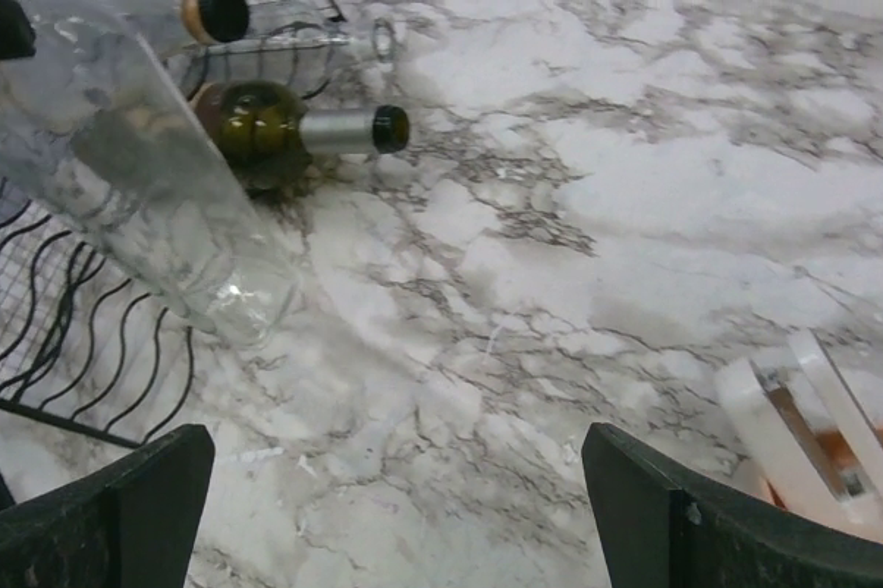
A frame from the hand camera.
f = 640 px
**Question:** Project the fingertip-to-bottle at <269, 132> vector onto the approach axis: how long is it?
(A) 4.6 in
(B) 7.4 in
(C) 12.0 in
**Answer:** C

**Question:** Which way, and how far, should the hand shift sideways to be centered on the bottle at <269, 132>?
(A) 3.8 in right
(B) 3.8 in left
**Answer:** B

